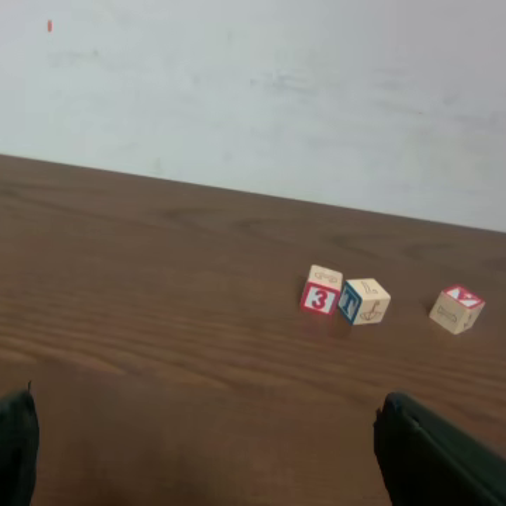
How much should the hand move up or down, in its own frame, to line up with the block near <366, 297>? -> You'd move 132mm down.
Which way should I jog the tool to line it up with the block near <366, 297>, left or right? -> Right, as far as I can tell.
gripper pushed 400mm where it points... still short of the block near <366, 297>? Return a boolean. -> false
